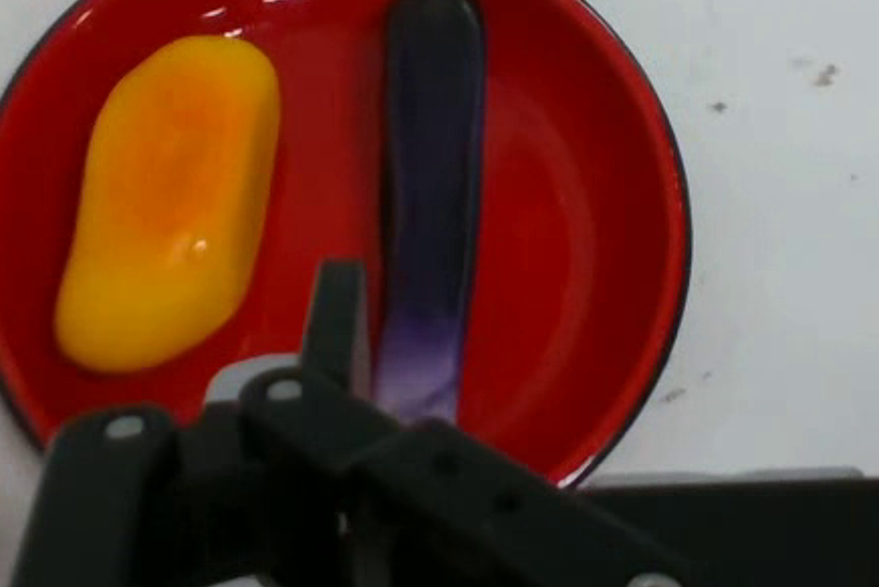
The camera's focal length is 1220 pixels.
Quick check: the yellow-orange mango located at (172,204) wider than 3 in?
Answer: No.
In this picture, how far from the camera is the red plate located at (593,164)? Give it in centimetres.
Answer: 45.8 cm.
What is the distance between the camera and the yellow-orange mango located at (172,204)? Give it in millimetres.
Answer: 393 mm.
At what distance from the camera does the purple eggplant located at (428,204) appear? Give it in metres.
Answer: 0.416 m.
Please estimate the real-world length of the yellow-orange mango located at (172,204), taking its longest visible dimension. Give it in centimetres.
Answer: 11.8 cm.
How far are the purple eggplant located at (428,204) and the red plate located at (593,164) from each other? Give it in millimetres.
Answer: 76 mm.
